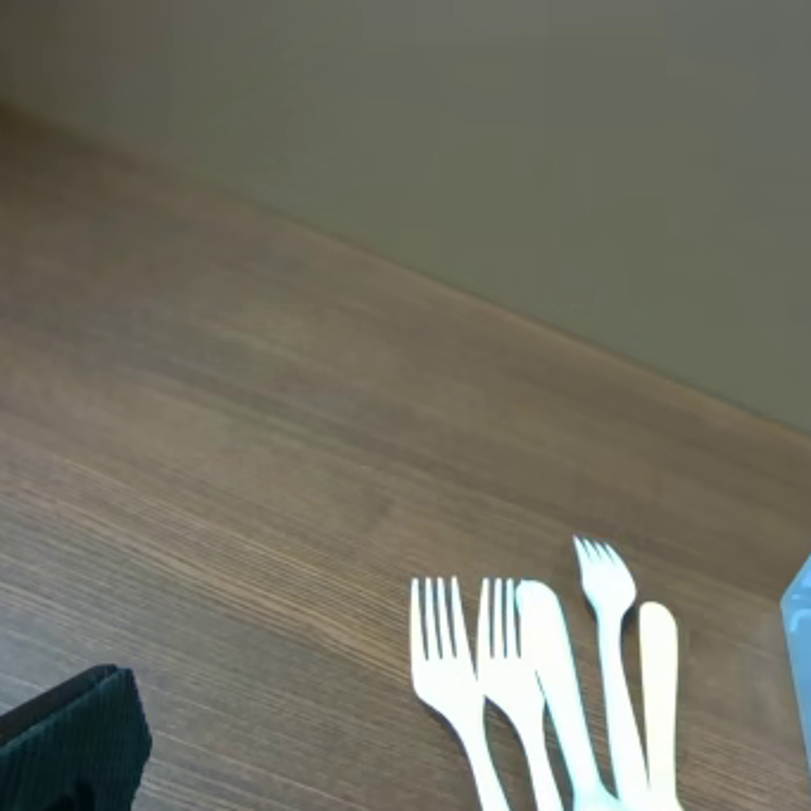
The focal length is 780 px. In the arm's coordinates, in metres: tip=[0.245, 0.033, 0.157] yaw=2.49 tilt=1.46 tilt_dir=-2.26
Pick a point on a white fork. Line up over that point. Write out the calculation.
White fork: at (448, 688)
Spot straight below the gripper: below the picture
Offset right in the picture: about 0.034 m
Offset up in the picture: about 0.139 m
Picture right, in the arm's axes = (cos(yaw), sin(yaw)) = (cos(2.49), sin(2.49)) = (-0.795, 0.606)
Picture up, in the arm's axes = (-sin(yaw), cos(yaw)) = (-0.606, -0.795)
Move = offset right * picture right + offset up * picture up = 0.034 * (-0.795, 0.606) + 0.139 * (-0.606, -0.795) = (-0.111, -0.090) m
New position = tip + move = (0.245, 0.033) + (-0.111, -0.090) = (0.134, -0.057) m
Length of the move = sqrt((-0.111)^2 + (-0.090)^2) = 0.143 m
Lined up to begin with (within 0.02 m)? 0.143 >= 0.02, so no
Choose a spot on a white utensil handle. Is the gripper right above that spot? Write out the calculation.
White utensil handle: at (659, 626)
Spot straight below the gripper: below the picture
Offset right in the picture: about 0.133 m
Offset up in the picture: about 0.198 m
Picture right, in the arm's axes = (cos(yaw), sin(yaw)) = (cos(2.49), sin(2.49)) = (-0.795, 0.606)
Picture up, in the arm's axes = (-sin(yaw), cos(yaw)) = (-0.606, -0.795)
Move = offset right * picture right + offset up * picture up = 0.133 * (-0.795, 0.606) + 0.198 * (-0.606, -0.795) = (-0.226, -0.077) m
New position = tip + move = (0.245, 0.033) + (-0.226, -0.077) = (0.019, -0.044) m
Length of the move = sqrt((-0.226)^2 + (-0.077)^2) = 0.239 m
Lined up (within 0.02 m)? 0.239 >= 0.02, so no
